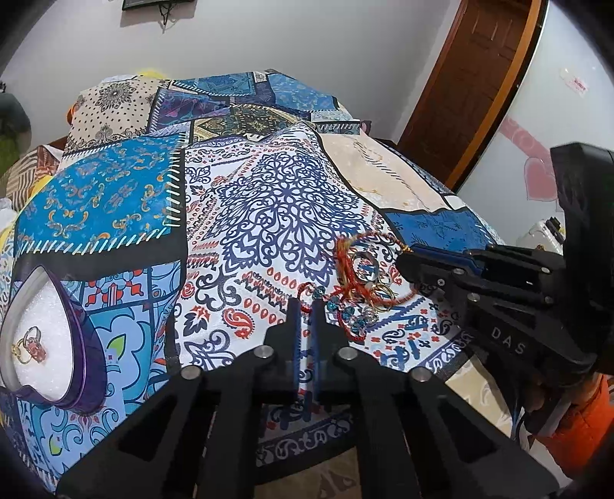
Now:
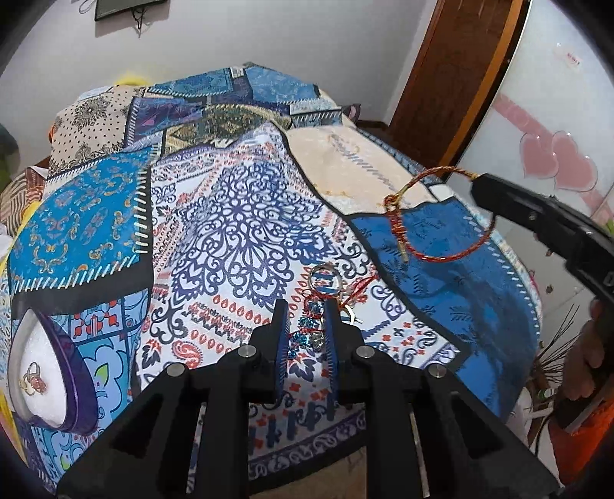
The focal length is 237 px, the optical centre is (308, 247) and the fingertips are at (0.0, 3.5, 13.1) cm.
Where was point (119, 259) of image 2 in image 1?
[147, 230]
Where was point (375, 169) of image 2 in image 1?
[398, 175]
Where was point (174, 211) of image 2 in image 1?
[210, 190]
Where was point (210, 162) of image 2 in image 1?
[246, 151]
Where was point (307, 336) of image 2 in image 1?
[358, 311]
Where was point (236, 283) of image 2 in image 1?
[288, 258]
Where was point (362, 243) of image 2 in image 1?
[395, 234]
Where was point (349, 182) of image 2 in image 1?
[377, 183]
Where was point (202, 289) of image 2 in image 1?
[256, 260]
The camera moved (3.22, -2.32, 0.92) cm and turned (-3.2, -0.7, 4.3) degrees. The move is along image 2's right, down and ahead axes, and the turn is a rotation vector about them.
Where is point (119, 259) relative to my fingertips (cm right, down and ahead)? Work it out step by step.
Same point in image 1: (147, 230)
Lens distortion: too large to triangulate
Estimated depth ≈ 16.2 cm
Right of the camera ≈ -16.9 cm
Down from the camera ≈ 1.1 cm
From the fingertips = (right, down, depth) − fingertips = (-16.9, 1.1, 16.2) − (0.0, 3.5, 13.1) = (-16.9, -2.4, 3.1) cm
Between the fingers? no
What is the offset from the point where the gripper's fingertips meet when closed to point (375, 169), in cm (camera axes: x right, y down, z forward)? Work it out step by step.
Same point in image 1: (398, 175)
Lens distortion: too large to triangulate
Estimated depth ≈ 28.2 cm
Right of the camera ≈ 8.7 cm
Down from the camera ≈ -10.0 cm
From the fingertips = (right, down, depth) − fingertips = (8.7, -10.0, 28.2) − (0.0, 3.5, 13.1) = (8.7, -13.5, 15.1) cm
Between the fingers? no
